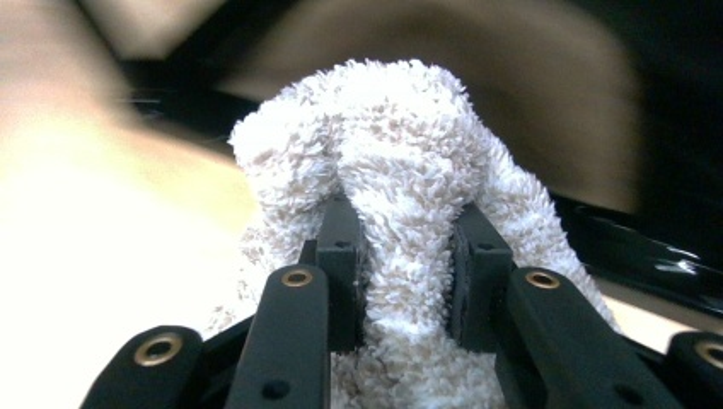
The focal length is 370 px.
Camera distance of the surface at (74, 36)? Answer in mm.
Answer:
about 210 mm
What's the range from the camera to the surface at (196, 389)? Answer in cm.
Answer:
about 5.6 cm
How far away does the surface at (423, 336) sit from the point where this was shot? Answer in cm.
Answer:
about 8.5 cm
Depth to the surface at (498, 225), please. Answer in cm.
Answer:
about 10.8 cm
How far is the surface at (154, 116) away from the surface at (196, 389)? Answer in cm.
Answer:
about 15.9 cm
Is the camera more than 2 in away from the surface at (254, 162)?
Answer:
yes
